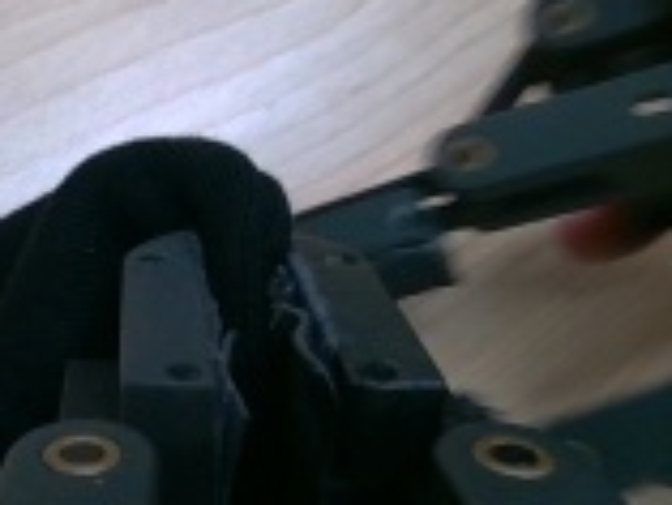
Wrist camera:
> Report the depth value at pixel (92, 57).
From the viewpoint of this photo, pixel (92, 57) is 16.3cm away.
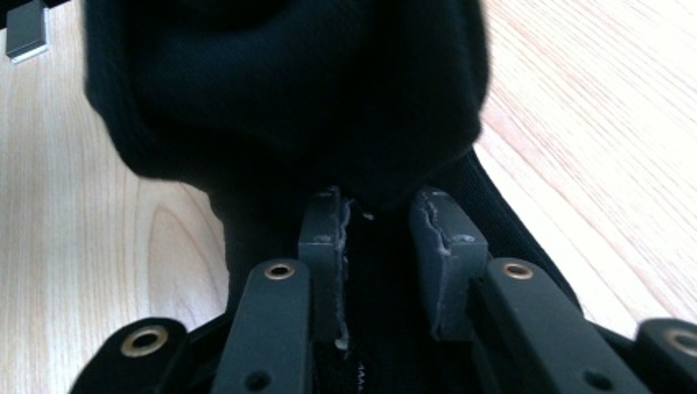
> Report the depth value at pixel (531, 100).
From the viewpoint of this photo, pixel (531, 100) is 13.1cm away.
